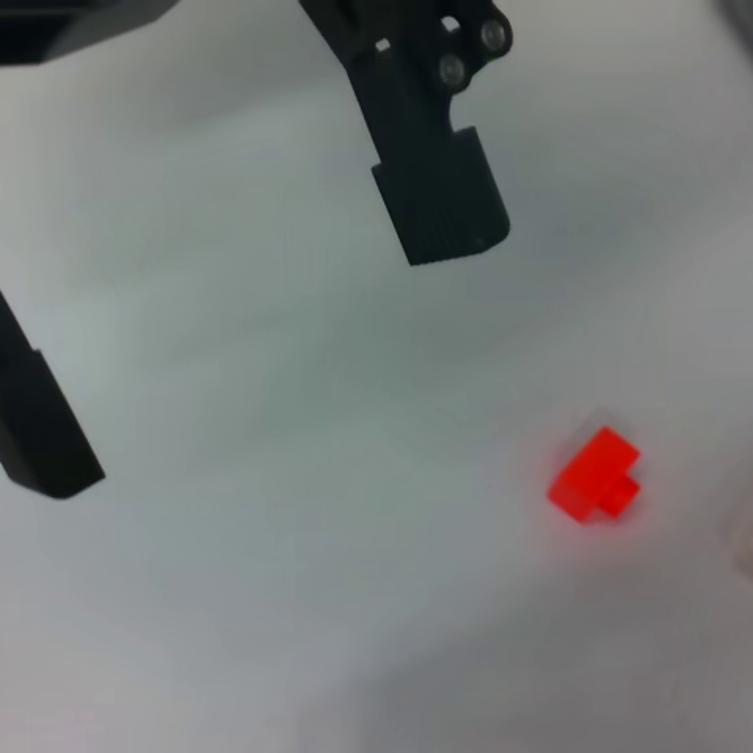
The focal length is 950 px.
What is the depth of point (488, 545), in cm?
20.8
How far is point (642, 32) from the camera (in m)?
0.256
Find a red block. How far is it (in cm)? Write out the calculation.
Position in the image: (595, 476)
Edges: (569, 516), (633, 445)
Size in the image = sqrt((633 - 569)^2 + (516 - 445)^2) = 96 px
Real size: about 2.0 cm
Depth = focal length * real size / size in the image = 950 * 2.0 / 96 = 19.8 cm
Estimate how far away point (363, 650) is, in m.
0.202
